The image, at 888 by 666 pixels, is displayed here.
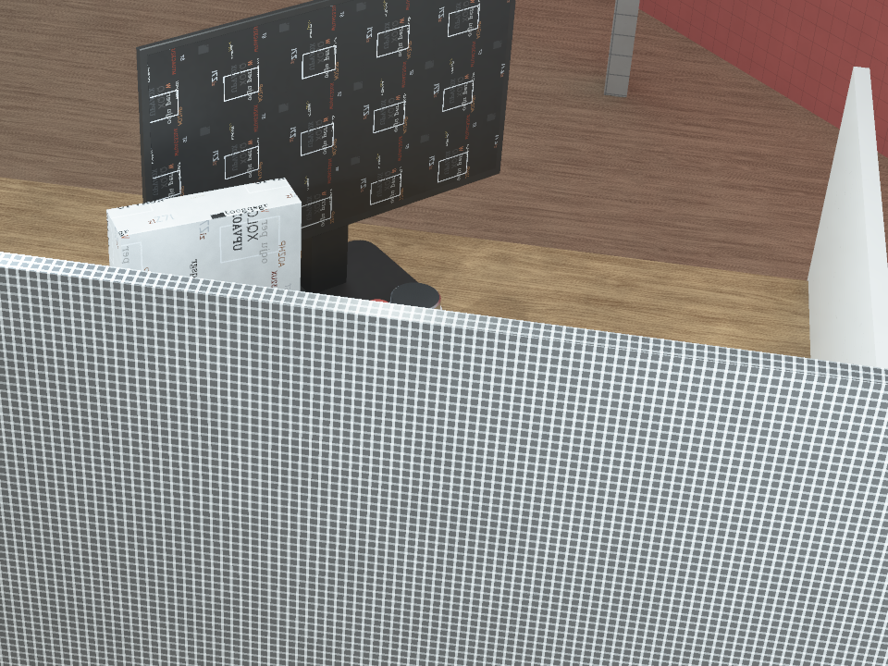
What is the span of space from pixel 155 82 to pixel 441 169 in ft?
1.556

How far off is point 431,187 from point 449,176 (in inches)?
1.13

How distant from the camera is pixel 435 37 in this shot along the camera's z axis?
2280 mm

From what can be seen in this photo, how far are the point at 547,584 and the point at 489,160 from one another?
956mm

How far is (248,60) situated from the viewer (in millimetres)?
2125

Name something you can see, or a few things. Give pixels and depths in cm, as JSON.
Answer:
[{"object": "monitor", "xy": [331, 117], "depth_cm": 224.7}]

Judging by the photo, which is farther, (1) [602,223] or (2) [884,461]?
(1) [602,223]

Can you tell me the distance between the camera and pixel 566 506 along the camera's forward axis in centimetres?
155.4

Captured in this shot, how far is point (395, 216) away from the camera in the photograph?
4.268m

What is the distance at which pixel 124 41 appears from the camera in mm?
4854

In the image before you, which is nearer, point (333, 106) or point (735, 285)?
point (333, 106)

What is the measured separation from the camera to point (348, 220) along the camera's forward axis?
7.737 ft

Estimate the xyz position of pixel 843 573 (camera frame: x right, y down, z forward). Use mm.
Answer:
(333, 200, 1555)

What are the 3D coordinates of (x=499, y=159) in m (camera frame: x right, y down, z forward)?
(0.073, -0.229, 2.467)

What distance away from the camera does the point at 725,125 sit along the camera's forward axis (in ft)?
15.396

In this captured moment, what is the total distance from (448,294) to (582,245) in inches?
71.29

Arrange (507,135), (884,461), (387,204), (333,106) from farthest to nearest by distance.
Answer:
(507,135) > (387,204) > (333,106) > (884,461)

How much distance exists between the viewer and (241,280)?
2.120 m
